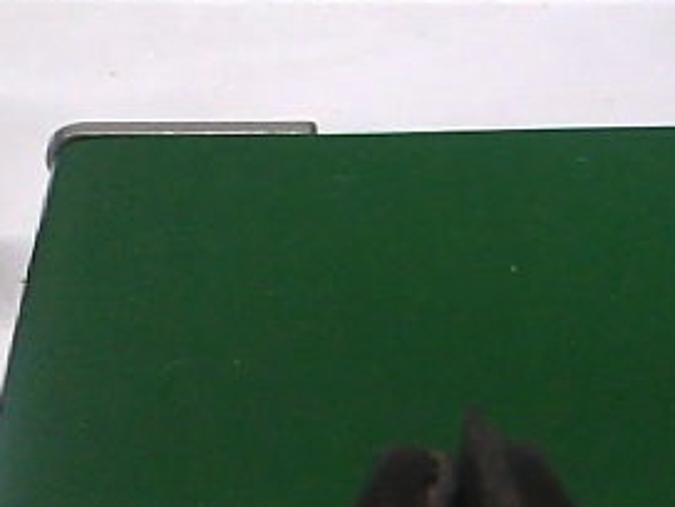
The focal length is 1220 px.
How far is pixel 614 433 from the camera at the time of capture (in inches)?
11.81

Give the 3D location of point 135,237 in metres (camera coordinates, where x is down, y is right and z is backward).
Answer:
(-0.005, -0.056, -0.349)

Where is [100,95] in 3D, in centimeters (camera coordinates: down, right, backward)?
(-6.1, -9.1, -48.7)

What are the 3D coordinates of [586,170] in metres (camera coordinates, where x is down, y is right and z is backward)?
(-0.025, 0.074, -0.360)

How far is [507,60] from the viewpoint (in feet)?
1.626

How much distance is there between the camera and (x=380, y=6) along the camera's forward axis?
0.520 m

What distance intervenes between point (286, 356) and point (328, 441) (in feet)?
0.093

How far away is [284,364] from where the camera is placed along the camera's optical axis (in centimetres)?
31.9

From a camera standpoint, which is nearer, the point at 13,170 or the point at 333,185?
the point at 333,185

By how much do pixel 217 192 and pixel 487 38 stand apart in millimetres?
190

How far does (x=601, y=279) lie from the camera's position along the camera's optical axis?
33.3 cm

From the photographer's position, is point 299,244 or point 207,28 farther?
point 207,28

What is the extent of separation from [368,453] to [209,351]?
0.171ft

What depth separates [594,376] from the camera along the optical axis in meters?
0.312

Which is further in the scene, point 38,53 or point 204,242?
point 38,53

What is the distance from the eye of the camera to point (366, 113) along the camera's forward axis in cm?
47.7

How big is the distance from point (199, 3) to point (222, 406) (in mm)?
258

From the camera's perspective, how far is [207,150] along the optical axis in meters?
0.369

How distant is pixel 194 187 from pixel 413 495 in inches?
10.57

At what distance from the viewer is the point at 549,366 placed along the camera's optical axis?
0.314 meters

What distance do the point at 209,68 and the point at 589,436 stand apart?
0.256 m

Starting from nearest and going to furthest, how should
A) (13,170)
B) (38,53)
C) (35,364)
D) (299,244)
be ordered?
(35,364)
(299,244)
(13,170)
(38,53)

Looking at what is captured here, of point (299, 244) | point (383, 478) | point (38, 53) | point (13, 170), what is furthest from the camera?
point (38, 53)
